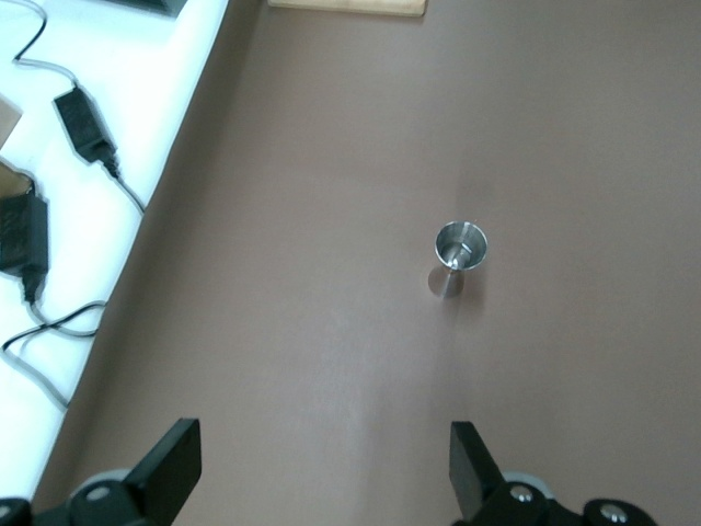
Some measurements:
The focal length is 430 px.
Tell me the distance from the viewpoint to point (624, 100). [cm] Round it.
approx. 55cm
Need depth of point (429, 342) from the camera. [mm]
approx. 471mm
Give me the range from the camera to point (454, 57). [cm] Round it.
approx. 59cm
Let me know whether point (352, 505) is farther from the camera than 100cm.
no
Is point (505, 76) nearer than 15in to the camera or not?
no
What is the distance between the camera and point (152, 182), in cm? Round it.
approx. 55cm
